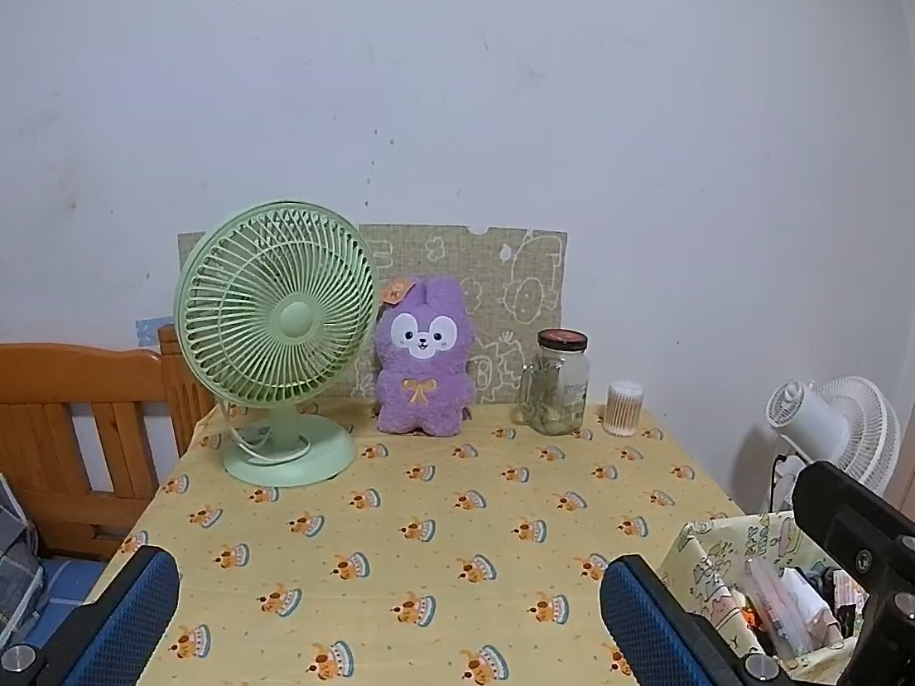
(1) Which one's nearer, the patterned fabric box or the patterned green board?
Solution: the patterned fabric box
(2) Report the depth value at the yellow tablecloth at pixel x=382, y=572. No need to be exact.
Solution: approx. 0.45 meters
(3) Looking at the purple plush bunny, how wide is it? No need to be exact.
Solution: approx. 0.13 meters
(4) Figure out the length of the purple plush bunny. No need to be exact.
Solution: approx. 0.23 meters
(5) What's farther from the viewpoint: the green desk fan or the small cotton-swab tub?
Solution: the small cotton-swab tub
